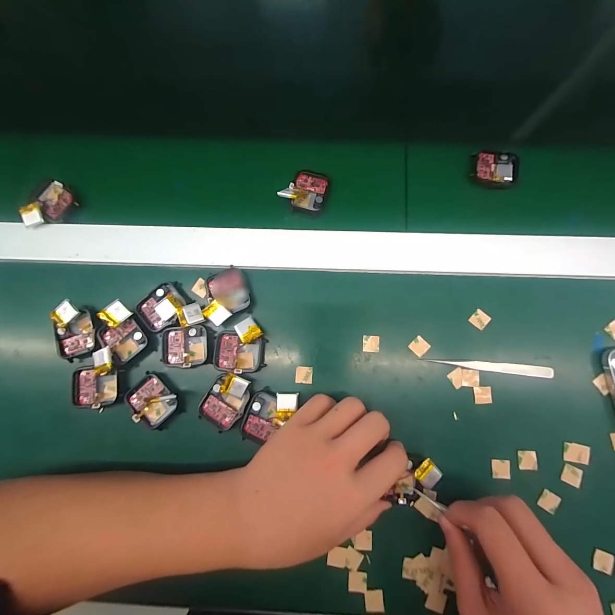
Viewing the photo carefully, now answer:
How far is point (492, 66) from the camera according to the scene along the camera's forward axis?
833 millimetres

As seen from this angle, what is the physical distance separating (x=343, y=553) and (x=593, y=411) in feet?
0.847

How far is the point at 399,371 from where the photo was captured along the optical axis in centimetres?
27.8

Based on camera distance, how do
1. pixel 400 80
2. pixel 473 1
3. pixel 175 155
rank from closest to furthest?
pixel 175 155 → pixel 473 1 → pixel 400 80

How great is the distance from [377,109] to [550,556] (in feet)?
3.887

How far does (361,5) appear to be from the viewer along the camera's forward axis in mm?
863

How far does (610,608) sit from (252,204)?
69.3 centimetres

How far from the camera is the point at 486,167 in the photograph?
304 millimetres

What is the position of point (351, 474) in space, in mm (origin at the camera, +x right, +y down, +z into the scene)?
(30, 113, 202)

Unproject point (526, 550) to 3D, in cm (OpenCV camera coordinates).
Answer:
(13.6, 15.1, 18.6)

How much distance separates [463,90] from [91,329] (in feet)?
3.728

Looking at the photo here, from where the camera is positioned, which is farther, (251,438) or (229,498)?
(251,438)

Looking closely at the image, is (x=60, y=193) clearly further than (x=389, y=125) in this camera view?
No

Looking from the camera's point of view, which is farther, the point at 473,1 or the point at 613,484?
the point at 473,1

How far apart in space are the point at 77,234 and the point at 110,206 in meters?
0.072

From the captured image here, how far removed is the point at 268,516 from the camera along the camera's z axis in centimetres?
20.1

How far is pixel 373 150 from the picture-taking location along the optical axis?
1.077 metres

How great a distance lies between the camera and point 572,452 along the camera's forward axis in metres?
0.265

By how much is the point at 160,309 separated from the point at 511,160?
1.239ft

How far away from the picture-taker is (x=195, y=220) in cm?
52.4

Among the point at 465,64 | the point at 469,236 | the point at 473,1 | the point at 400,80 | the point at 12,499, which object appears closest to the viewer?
the point at 12,499

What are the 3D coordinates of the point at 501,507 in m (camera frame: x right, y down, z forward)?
(0.132, 0.137, 0.204)

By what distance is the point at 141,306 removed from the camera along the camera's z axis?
0.924 ft
